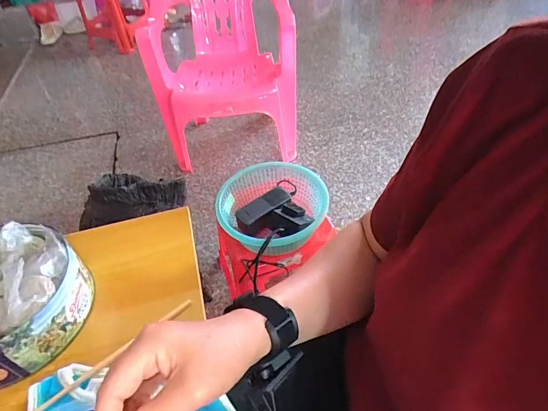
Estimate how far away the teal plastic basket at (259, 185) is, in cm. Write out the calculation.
Opposite edges: (214, 204), (330, 204)
Real size ~ 26.4 cm
Size in the image = 330 - 214 = 116 px
Focal length ~ 370 px
Distance from the camera = focal length * real size / size in the image = 370 * 26.4 / 116 = 84.2 cm
